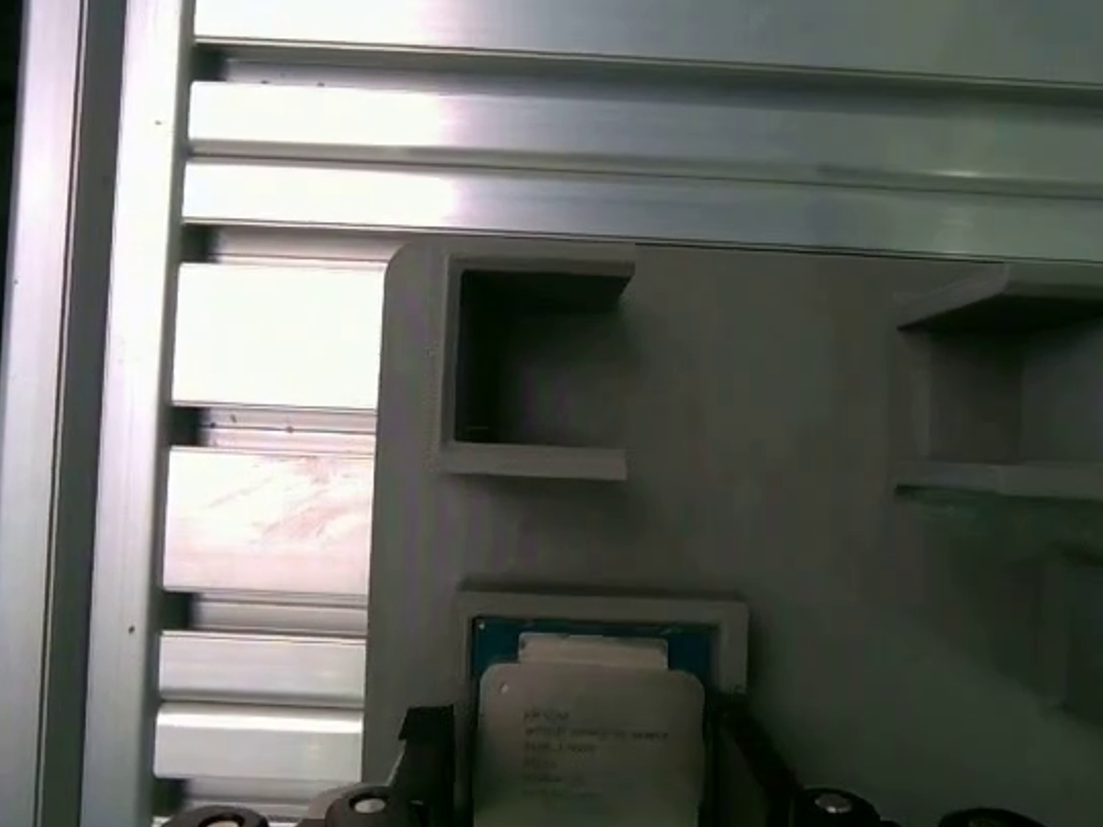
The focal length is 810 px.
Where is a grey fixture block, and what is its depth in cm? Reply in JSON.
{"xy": [1048, 370], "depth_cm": 15.9}
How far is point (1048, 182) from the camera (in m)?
0.18
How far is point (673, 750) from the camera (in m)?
0.15
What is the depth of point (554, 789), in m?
0.15
